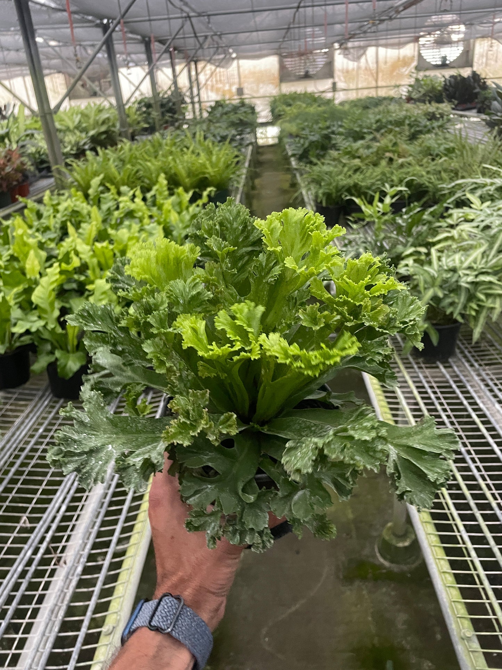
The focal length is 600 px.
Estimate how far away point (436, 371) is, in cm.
155.1
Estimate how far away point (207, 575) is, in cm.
82.8
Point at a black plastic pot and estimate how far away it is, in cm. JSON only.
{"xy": [442, 344], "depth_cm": 157.3}
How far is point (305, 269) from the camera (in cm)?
82.1
